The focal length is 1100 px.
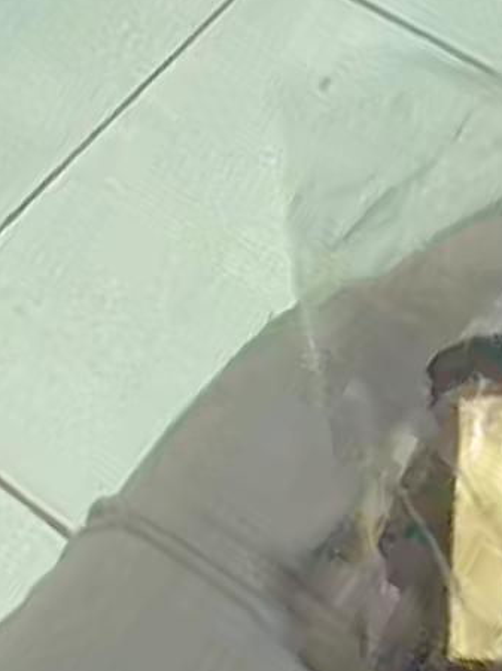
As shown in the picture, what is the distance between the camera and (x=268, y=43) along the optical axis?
2.361 feet

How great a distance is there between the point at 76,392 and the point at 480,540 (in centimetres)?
35.6

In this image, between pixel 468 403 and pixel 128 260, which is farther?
pixel 128 260

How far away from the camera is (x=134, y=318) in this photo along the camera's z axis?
65.0 centimetres

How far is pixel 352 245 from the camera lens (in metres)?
0.667

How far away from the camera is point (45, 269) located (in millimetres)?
653

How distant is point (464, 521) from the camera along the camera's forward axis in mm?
322

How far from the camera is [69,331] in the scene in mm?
644

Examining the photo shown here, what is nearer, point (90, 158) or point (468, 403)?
point (468, 403)

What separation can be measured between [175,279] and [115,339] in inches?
1.94

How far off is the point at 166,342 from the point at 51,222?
10.2 cm

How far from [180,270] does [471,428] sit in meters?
0.349

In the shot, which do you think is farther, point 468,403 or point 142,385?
point 142,385

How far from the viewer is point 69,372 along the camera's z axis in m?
0.637

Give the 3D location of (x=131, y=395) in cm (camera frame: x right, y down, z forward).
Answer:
(-6.8, 3.3, 63.8)

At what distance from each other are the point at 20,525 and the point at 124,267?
0.156 metres

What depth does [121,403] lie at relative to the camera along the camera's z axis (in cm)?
63.6

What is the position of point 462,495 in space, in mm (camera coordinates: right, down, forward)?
(61, 46, 325)

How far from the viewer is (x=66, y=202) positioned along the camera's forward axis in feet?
2.194

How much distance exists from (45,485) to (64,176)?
18.8cm

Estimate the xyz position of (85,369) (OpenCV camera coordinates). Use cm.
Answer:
(-9.5, 1.8, 63.8)
